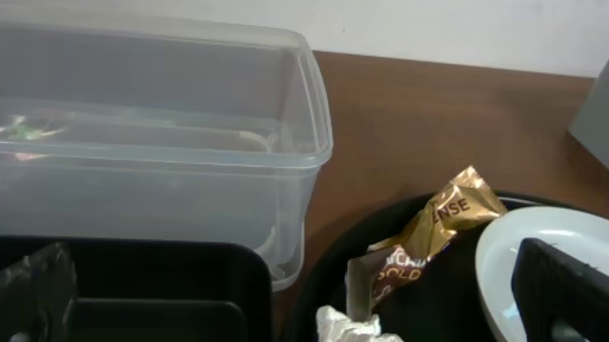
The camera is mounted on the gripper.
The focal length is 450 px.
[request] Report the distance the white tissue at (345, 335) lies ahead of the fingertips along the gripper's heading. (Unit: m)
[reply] Something like 0.07 metres.
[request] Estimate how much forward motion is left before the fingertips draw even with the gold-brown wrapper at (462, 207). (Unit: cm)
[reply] Estimated 20 centimetres.
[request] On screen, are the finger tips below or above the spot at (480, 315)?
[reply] In the picture, the finger tips are above the spot at (480, 315).
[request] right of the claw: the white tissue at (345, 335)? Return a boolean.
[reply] true
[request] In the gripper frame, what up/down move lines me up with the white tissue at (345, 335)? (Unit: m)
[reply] The TCP, moving up or down in the tool frame to center on the white tissue at (345, 335), needs to go 0.12 metres down.
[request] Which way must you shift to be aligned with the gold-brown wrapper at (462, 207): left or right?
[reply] Looks like right.
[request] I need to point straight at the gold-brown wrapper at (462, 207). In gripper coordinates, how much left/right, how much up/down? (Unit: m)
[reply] It's 0.12 metres right and 0.14 metres down in the gripper's frame.
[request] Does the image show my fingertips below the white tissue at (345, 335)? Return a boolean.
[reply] False.
